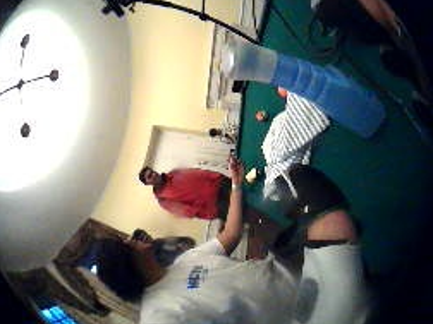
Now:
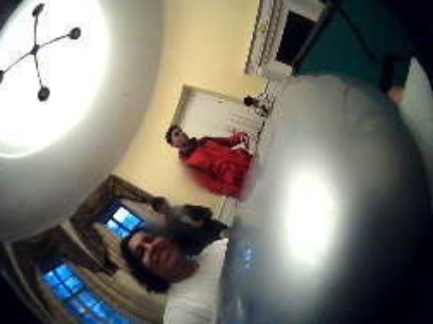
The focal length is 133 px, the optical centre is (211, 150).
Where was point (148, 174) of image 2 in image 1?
[126, 214]
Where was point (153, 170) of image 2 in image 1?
[131, 210]
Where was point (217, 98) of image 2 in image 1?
[185, 134]
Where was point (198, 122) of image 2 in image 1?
[169, 160]
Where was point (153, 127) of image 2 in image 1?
[127, 169]
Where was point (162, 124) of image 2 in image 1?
[134, 165]
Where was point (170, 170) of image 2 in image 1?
[146, 208]
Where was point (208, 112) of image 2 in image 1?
[178, 149]
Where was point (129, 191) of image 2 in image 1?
[108, 233]
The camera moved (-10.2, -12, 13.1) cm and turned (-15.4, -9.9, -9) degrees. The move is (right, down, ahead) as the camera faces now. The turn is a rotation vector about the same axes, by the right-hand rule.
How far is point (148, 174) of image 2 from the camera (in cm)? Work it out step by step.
Match in image 1: (126, 214)
Lens distortion: too large to triangulate
Estimated depth ≈ 283.2 cm
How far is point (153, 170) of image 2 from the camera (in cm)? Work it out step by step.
Match in image 1: (131, 210)
Lens distortion: too large to triangulate
Estimated depth ≈ 285.4 cm
